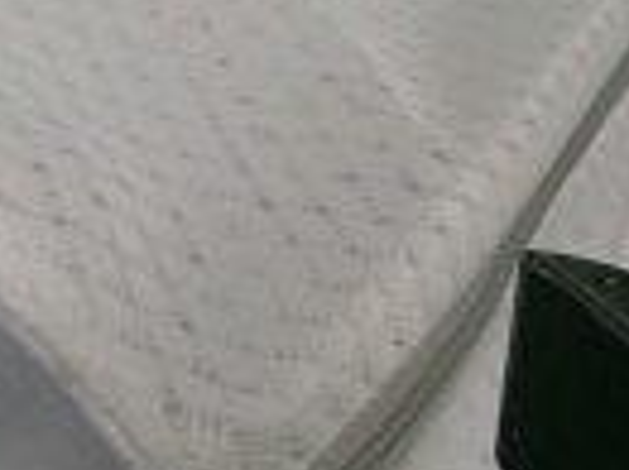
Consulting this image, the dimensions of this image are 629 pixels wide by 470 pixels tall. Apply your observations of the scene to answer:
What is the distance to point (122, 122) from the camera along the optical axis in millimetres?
159

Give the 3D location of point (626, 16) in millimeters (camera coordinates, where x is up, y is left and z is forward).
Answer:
(42, -59, 221)

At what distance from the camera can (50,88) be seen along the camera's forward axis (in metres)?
0.155

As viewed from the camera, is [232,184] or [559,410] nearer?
[559,410]

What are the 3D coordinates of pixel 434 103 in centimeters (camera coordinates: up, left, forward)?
(2.3, -2.0, 19.4)

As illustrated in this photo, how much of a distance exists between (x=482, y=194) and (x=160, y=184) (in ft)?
0.188

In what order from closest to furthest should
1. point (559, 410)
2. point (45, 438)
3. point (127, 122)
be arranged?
point (559, 410) < point (45, 438) < point (127, 122)

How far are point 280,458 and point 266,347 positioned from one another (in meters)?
0.018

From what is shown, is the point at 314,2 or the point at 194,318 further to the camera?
the point at 314,2

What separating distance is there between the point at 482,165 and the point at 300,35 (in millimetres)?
38

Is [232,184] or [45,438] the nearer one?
[45,438]

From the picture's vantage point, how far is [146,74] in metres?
0.166

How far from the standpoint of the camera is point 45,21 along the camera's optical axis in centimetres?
15.9

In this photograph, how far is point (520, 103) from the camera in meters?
0.197

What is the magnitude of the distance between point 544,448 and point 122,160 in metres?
0.081

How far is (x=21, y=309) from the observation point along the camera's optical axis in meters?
0.130

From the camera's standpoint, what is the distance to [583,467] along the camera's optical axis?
9.5 centimetres

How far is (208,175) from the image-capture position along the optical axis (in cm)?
16.4

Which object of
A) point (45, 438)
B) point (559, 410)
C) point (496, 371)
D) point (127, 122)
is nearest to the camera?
point (559, 410)

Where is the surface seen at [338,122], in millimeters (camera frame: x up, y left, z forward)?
(19, -3, 181)

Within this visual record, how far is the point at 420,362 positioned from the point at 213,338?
37 millimetres

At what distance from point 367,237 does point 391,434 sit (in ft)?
0.103

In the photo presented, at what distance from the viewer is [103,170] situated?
154 mm
